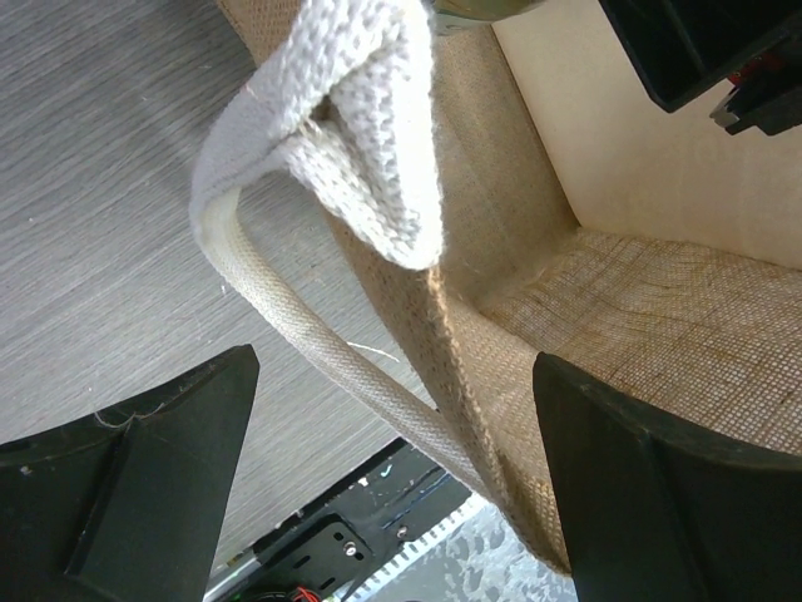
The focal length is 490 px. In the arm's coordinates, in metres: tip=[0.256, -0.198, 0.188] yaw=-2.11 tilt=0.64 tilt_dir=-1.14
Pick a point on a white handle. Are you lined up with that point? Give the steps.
White handle: pixel (365, 113)
Spot straight below the gripper: (393, 359)
Gap right in the image ≈ -0.032 m
Gap up in the image ≈ 0.069 m
Image right, in the arm's axes = (cos(yaw), sin(yaw)) = (cos(-2.11), sin(-2.11)) = (-0.513, -0.858)
Image up, in the arm's axes = (-sin(yaw), cos(yaw)) = (0.858, -0.513)
Move = gap right × image right + gap up × image up = -0.032 × (-0.513, -0.858) + 0.069 × (0.858, -0.513) = (0.076, -0.008) m
Goal = tip + move = (0.256, -0.198) + (0.076, -0.008) = (0.332, -0.206) m
Length of the move = √(0.076² + (-0.008)²) = 0.076 m
Lined up (within 0.02 m)? 0.076 ≥ 0.02, so no
